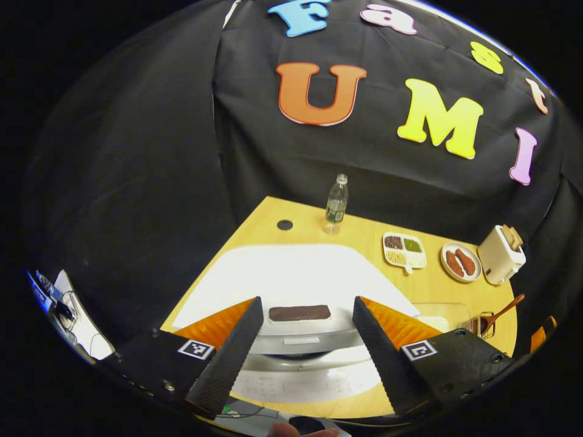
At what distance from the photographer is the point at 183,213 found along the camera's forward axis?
67.3cm

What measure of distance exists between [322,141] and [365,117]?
0.18 metres

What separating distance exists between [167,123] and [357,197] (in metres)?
0.76

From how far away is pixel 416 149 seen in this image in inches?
20.79

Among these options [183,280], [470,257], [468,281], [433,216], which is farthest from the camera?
[183,280]

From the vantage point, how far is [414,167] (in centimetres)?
56.8

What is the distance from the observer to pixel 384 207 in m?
0.70

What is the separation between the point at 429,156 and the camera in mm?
525

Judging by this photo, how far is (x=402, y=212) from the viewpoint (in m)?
0.68

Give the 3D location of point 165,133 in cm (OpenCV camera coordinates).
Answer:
(-42.9, -31.3, 48.3)

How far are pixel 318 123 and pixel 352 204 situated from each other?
373mm

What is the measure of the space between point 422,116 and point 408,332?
700 mm

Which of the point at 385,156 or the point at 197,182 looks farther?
the point at 197,182

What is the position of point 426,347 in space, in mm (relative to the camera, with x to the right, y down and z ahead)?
(61, 71, 55)

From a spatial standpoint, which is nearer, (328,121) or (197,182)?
(328,121)

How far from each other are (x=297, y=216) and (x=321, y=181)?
19.0 centimetres

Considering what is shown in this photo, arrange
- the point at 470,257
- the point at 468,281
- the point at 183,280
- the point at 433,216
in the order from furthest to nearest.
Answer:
1. the point at 183,280
2. the point at 433,216
3. the point at 470,257
4. the point at 468,281

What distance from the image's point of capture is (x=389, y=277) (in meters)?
0.44

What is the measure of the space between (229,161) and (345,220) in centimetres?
54.2

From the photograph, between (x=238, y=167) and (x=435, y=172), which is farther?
(x=238, y=167)

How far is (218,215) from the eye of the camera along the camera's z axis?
2.732ft

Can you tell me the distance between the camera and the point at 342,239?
0.56 metres

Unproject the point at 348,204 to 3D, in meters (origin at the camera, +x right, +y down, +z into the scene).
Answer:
(0.223, -0.062, 0.737)
